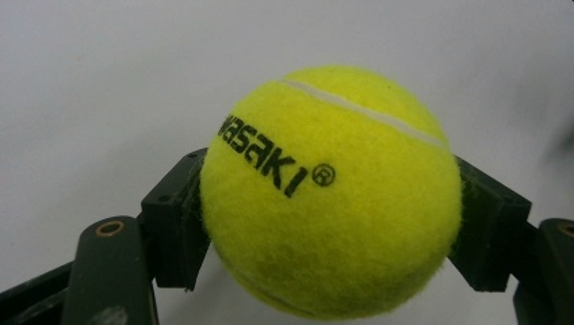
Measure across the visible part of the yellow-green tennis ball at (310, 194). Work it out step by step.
Real size ~ 4.9 cm
Edges: (202, 203), (459, 182)
Size in pixels = sqrt((459 - 202)**2 + (203 - 182)**2) = 258 px
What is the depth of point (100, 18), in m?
0.17
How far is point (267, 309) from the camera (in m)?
0.13
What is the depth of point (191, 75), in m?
0.17
